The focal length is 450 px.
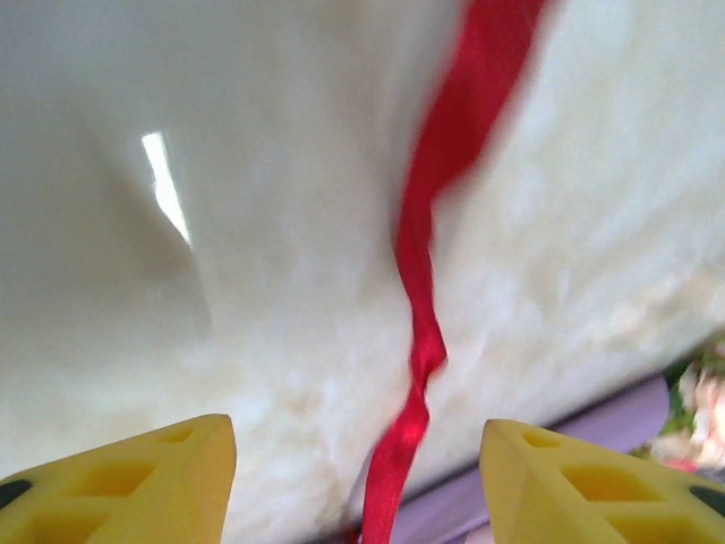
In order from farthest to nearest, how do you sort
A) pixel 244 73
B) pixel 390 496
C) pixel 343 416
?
pixel 390 496
pixel 343 416
pixel 244 73

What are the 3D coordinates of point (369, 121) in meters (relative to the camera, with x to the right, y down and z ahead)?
(0.003, -0.030, 0.087)

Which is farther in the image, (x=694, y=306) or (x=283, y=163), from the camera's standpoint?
(x=694, y=306)

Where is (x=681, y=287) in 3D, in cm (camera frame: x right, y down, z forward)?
(16.3, 0.6, 22.0)

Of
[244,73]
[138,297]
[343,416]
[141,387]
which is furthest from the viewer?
[343,416]

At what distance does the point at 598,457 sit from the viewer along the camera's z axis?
7.3 cm

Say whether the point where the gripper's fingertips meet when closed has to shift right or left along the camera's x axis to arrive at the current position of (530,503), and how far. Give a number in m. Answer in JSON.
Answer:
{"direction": "right", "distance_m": 0.027}

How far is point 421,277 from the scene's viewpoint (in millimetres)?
125

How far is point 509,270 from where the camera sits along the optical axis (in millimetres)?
145

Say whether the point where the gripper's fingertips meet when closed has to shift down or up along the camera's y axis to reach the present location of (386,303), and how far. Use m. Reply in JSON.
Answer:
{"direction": "up", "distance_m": 0.026}

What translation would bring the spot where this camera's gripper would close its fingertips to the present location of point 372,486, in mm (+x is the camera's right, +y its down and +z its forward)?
(8, 72, 129)

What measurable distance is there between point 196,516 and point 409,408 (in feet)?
0.418

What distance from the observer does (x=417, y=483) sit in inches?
11.06

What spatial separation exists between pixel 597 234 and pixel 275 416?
126mm

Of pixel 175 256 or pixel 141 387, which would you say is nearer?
pixel 175 256

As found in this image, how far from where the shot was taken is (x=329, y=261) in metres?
0.110

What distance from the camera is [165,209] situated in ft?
0.271

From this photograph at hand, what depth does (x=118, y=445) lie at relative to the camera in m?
0.076

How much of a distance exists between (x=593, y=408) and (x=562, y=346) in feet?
0.437

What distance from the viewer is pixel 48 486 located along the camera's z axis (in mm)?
64

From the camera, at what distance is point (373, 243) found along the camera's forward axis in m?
0.111

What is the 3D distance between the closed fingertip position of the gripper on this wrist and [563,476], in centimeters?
4.1

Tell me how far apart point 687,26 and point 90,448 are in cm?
18.6

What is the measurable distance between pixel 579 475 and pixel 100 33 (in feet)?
0.322

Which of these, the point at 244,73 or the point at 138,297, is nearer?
the point at 244,73

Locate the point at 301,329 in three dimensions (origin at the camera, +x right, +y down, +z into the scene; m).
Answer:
(-0.015, 0.015, 0.124)

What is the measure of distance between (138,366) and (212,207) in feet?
0.162
